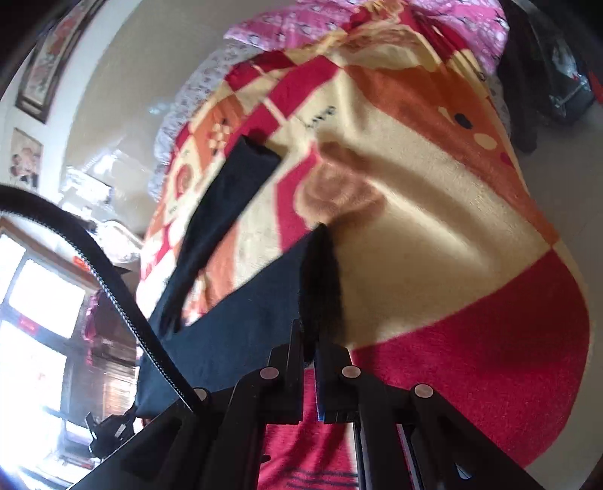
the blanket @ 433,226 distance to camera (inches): 4.8
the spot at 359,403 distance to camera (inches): 2.5
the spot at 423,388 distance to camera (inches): 2.7
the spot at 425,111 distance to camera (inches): 6.9
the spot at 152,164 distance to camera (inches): 49.4
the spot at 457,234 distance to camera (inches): 4.2
